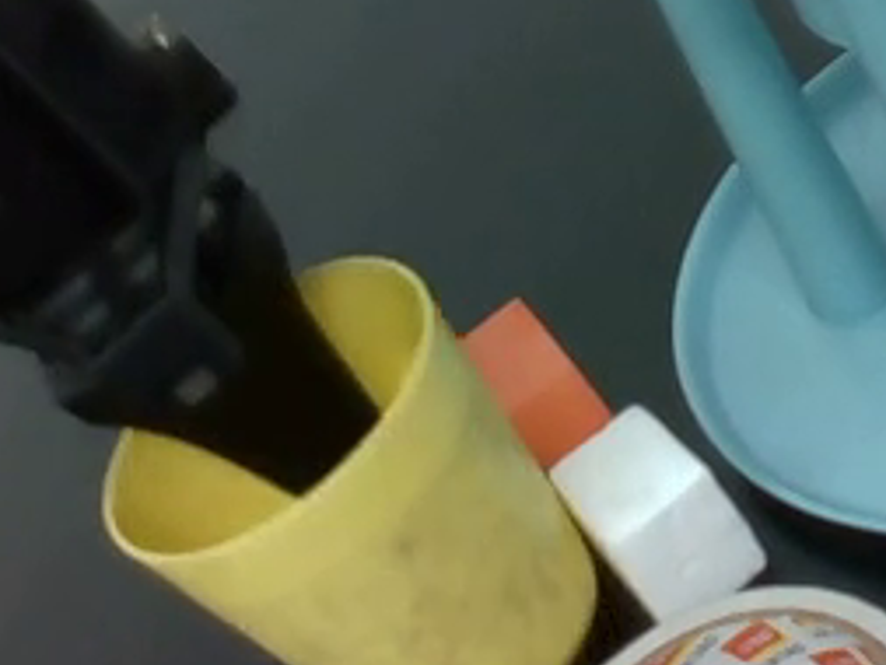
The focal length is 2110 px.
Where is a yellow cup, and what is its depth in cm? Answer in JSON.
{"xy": [421, 582], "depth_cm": 38.2}
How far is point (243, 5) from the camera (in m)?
0.716
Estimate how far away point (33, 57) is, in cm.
34.5
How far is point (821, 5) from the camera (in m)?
0.428
